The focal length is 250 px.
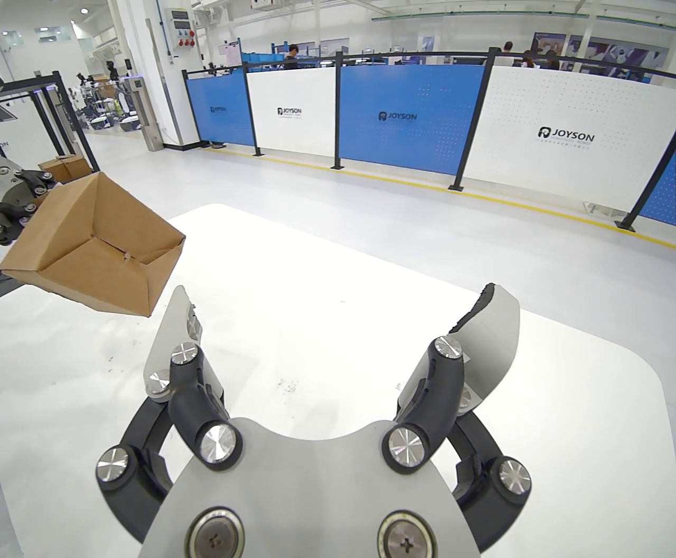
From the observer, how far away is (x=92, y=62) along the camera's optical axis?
3.88 metres

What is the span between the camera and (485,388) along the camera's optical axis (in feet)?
0.24

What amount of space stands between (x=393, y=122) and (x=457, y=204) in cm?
104.4

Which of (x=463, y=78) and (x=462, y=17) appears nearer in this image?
(x=463, y=78)

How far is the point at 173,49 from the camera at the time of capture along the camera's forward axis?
3.21 metres

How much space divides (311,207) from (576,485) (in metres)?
2.14

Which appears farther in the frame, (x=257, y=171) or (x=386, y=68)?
(x=257, y=171)

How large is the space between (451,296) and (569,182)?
7.869 ft

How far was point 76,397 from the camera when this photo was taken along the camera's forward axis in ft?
1.04

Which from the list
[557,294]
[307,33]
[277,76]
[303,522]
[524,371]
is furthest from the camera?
[307,33]

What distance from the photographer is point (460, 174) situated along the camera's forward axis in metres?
2.26

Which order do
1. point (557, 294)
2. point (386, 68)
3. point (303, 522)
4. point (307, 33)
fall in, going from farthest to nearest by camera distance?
point (307, 33)
point (386, 68)
point (557, 294)
point (303, 522)

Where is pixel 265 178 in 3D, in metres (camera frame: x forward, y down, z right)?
(2.788, -1.110, -0.602)

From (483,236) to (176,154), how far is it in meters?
4.20

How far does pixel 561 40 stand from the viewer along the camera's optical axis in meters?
2.61

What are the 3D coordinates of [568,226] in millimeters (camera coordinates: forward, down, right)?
(1747, -401, 1903)

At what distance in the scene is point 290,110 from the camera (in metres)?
2.88

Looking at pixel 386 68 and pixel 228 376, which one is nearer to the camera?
pixel 228 376

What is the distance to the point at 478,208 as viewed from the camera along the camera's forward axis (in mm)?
2025

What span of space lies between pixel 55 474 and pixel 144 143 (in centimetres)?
547.9

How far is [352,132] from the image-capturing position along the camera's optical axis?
105.59 inches

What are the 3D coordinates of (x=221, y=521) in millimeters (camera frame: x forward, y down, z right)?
(50, 49, -19)

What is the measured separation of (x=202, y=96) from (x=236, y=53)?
0.75 meters
